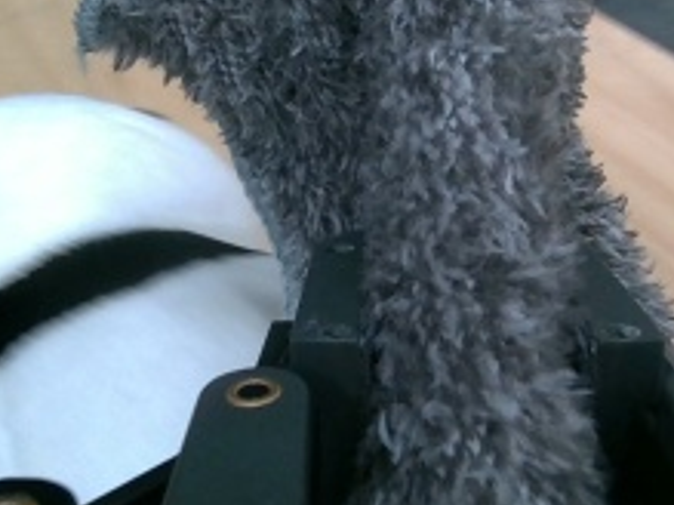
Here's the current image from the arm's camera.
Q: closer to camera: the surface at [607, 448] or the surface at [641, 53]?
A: The surface at [607, 448]
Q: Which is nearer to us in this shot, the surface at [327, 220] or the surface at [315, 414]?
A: The surface at [315, 414]
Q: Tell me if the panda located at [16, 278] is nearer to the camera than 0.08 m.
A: Nope
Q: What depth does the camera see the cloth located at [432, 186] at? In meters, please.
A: Around 0.08 m
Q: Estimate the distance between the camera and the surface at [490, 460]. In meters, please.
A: Around 0.07 m
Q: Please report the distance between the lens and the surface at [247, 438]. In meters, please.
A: Around 0.06 m
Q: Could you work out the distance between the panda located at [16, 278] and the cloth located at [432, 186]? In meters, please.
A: Around 0.11 m
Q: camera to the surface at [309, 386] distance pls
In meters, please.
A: Around 0.08 m
